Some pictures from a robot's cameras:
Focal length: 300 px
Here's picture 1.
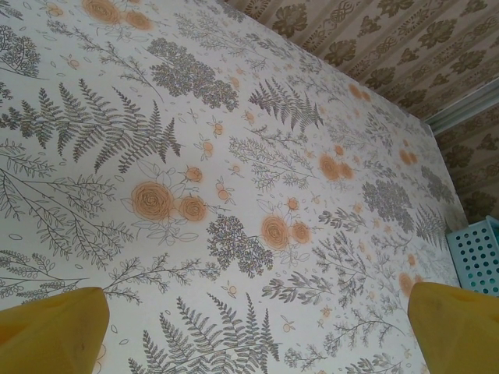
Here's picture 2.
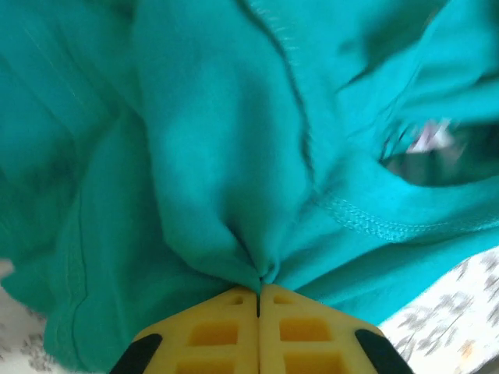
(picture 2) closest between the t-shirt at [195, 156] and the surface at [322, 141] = The t-shirt at [195, 156].
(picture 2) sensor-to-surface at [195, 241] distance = 103 mm.
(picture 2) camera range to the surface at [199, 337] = 71 mm.
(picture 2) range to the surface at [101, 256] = 114 mm.
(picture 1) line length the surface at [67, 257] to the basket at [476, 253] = 648 mm.
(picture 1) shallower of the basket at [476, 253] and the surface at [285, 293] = The surface at [285, 293].
